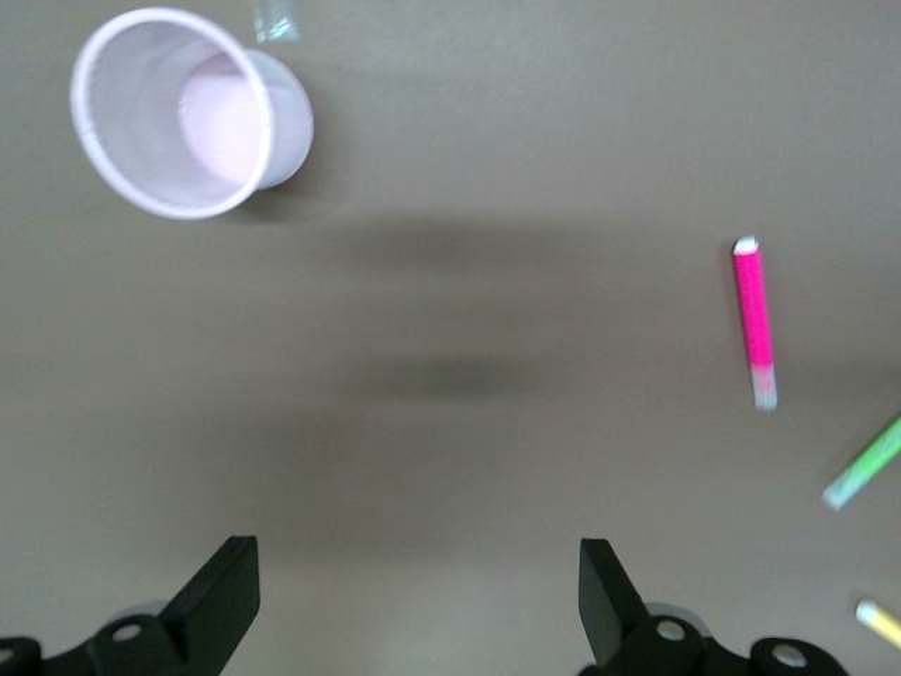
### find the forward offset of the pink marker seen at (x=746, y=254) from the fingertips along the tool axis
Tell me briefly.
Still 21.2 cm.

### From the wrist cam's point of view, where is the pink marker relative to the gripper's aim, horizontally and vertically? Answer in a sentence.
The move is 20.7 cm to the right and 10.5 cm up.

